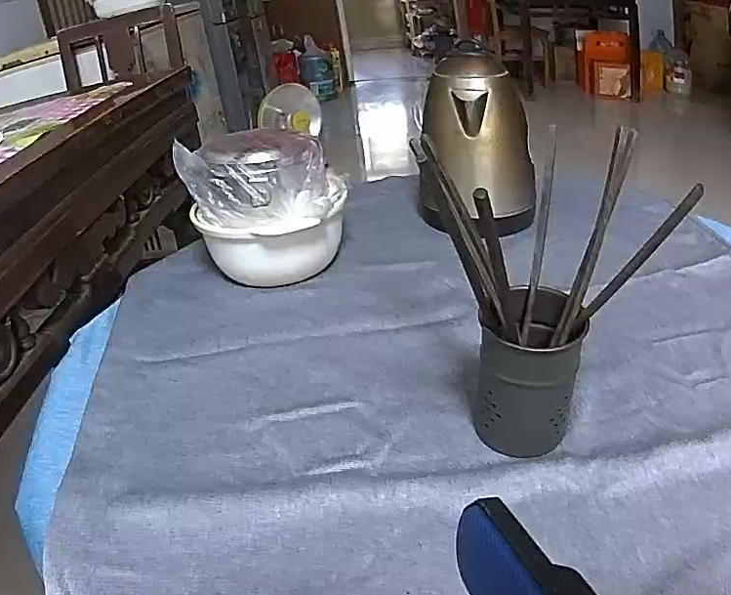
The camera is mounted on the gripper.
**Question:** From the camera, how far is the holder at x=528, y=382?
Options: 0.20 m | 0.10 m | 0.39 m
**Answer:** 0.39 m

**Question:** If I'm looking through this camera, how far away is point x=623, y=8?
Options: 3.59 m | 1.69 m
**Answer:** 3.59 m

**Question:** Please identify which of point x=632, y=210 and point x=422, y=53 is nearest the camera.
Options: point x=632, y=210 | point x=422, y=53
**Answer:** point x=632, y=210

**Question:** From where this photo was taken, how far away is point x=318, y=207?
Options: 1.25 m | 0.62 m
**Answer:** 0.62 m

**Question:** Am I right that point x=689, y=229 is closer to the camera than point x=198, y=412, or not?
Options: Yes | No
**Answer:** No

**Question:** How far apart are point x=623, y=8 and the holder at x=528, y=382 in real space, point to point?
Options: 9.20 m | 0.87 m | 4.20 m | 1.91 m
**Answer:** 4.20 m

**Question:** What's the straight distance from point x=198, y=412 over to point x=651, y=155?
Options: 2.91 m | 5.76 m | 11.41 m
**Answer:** 2.91 m

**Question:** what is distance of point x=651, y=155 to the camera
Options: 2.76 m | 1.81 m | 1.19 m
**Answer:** 2.76 m

